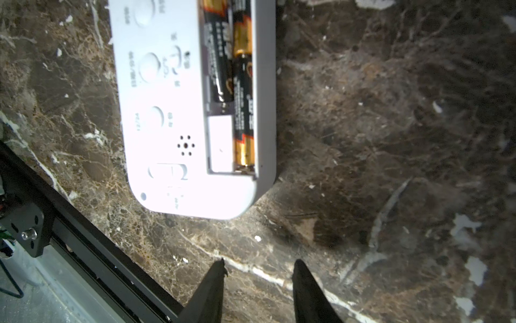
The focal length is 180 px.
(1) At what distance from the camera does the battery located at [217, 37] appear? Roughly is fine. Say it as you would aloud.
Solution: three inches
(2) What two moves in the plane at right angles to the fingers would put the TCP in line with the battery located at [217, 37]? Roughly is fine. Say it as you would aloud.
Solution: left by one inch; up by four inches
